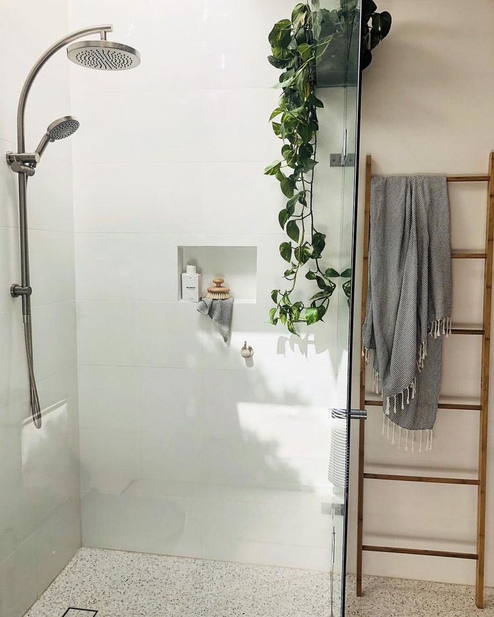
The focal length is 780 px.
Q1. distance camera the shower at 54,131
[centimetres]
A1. 232.3 centimetres.

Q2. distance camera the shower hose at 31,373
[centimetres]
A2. 240.6 centimetres.

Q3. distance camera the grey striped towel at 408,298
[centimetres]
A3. 321.7 centimetres.

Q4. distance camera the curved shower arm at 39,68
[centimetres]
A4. 229.8 centimetres.

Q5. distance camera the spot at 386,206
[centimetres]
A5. 325.0 centimetres.

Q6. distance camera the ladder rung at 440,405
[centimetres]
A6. 331.7 centimetres.

